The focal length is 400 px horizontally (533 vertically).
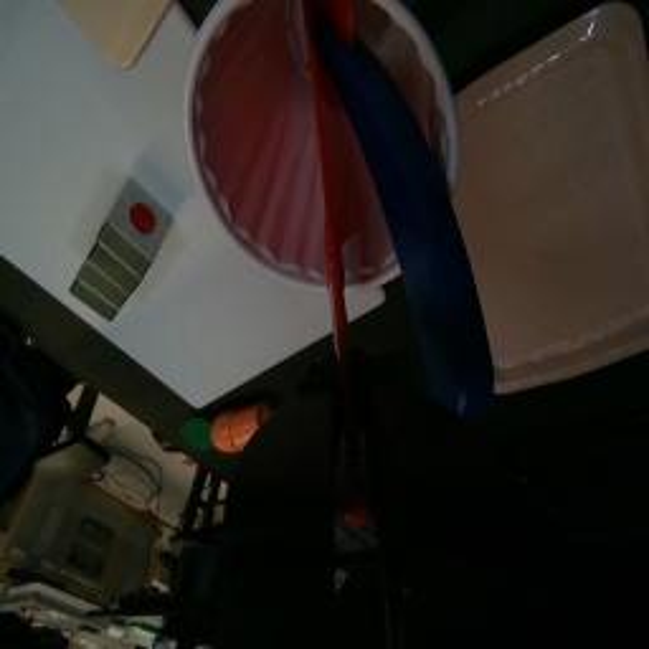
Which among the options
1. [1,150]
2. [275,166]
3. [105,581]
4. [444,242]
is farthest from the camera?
[105,581]

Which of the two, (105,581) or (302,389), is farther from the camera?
(105,581)

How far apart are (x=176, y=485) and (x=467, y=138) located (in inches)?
100.55

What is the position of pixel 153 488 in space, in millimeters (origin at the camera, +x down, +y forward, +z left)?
(778, 2516, 1110)

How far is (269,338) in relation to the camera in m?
0.399

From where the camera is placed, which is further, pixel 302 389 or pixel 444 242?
pixel 444 242

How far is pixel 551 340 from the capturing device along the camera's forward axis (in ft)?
1.092

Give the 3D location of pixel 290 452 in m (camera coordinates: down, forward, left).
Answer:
(0.020, 0.083, 0.008)

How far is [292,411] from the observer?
9.7cm

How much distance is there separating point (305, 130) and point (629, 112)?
7.30 inches

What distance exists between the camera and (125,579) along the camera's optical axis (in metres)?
2.541

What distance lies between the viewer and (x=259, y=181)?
0.650 ft

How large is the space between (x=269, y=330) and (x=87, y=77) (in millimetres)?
210

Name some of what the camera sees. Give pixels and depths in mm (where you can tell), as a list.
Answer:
- blue knife (419, 242): 145 mm
- red knife (333, 229)

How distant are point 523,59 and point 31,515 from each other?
9.352 feet

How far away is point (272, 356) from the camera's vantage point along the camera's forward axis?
1.364 feet

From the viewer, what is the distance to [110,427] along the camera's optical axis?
2107 millimetres

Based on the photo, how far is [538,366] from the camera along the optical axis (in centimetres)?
34.3
